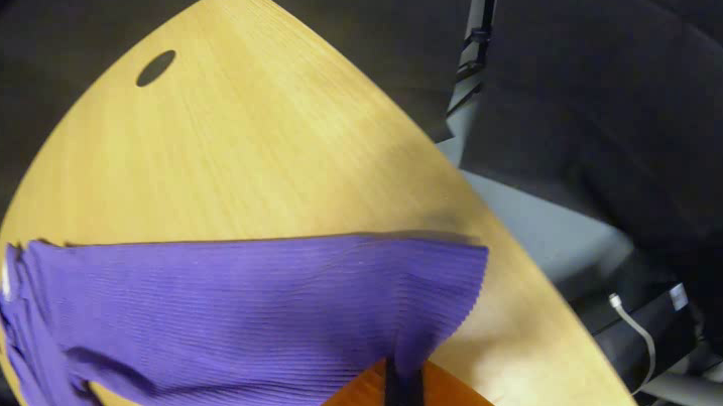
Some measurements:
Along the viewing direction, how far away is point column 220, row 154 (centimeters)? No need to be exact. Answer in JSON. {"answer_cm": 19}
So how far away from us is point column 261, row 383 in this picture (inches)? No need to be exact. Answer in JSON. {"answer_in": 6}
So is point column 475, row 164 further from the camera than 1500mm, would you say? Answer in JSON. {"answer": false}
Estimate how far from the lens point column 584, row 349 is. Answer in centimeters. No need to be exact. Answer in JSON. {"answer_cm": 12}
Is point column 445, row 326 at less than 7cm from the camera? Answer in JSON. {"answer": false}
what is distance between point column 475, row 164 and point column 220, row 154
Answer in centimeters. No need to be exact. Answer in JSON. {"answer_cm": 53}
